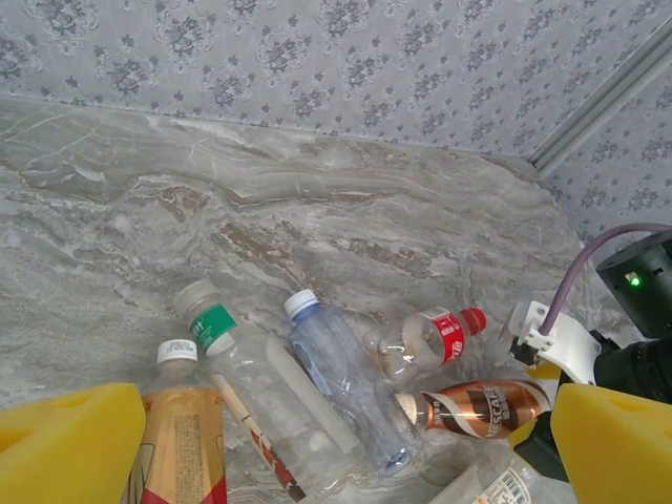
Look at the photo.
Would shifting the white-capped tea bottle @ (184, 431) a little to the left in the picture bring it closer to the blue-tinted bottle @ (336, 368) there?
=> no
Would the white-capped tea bottle @ (184, 431) get closer to the centre if the camera's view shifted right?
=> no
